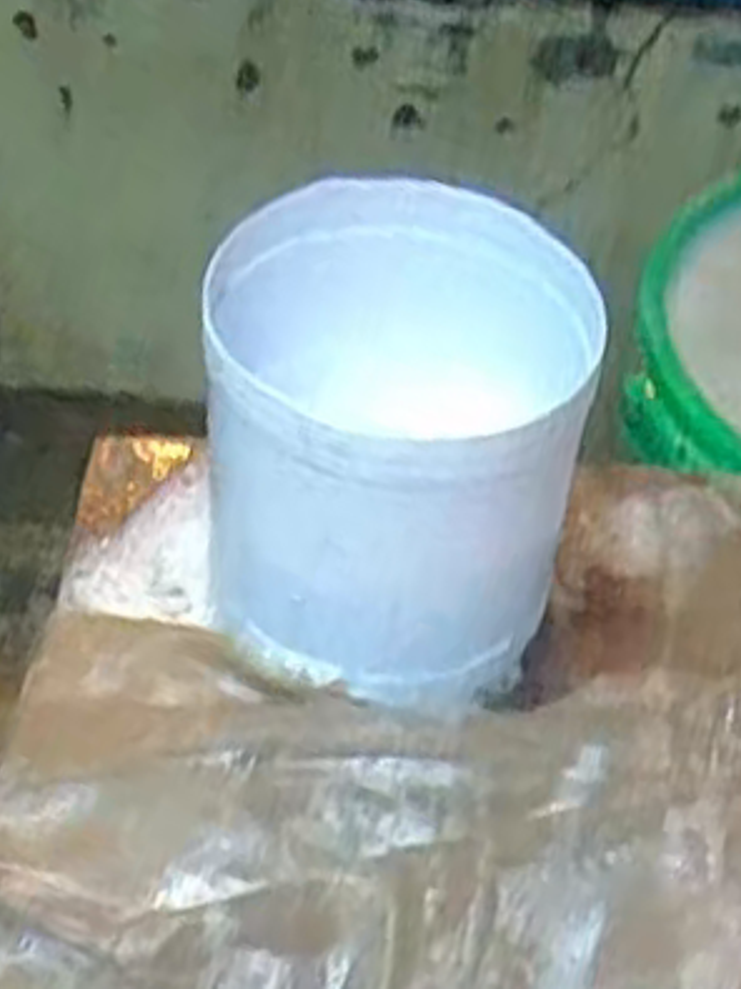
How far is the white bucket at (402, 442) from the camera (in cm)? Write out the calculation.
Opposite edges: (402, 178), (402, 703)
Actual size ≈ 21.5 cm
Apparent size = 703 - 178 = 525 px
Focal length ≈ 1500 px
Depth = focal length * actual size / apparent size = 1500 * 21.5 / 525 = 61.4 cm
